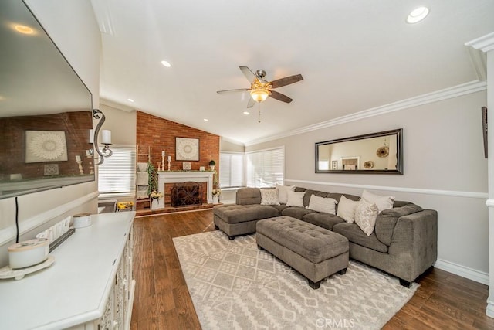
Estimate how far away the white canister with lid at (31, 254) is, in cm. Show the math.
Edges: (8, 258), (49, 248)
Real span ~ 16.6 cm
Span in pixels = sqrt((49 - 8)**2 + (258 - 248)**2) = 42 px
Focal length ~ 190 px
Depth = focal length * real span / span in pixels = 190 * 16.6 / 42 = 75.1 cm
